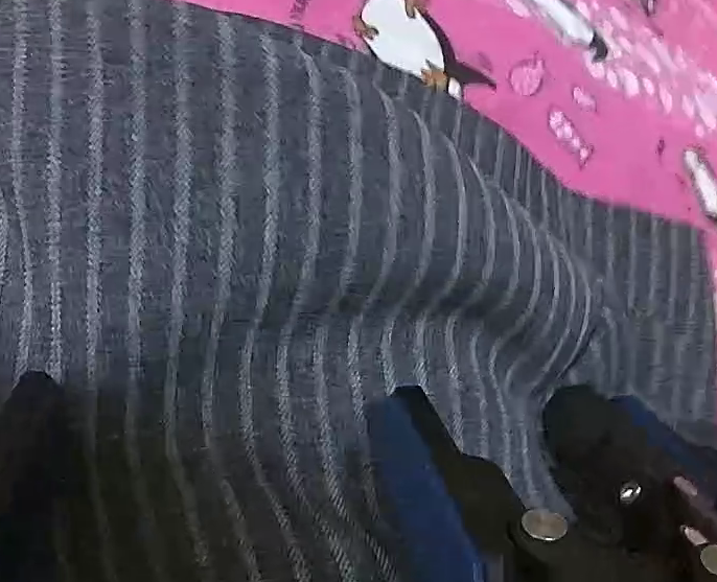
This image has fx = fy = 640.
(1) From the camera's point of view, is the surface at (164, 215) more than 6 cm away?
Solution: Yes
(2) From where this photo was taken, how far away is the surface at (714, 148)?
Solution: 32.6 cm, roughly.
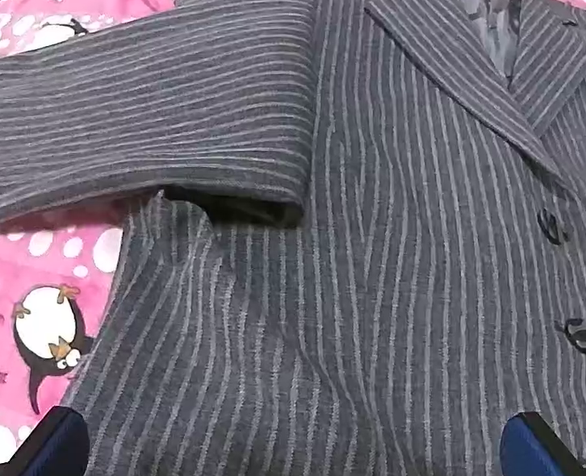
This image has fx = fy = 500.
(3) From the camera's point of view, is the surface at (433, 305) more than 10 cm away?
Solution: Yes
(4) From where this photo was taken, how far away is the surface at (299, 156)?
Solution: 23.2 cm, roughly.
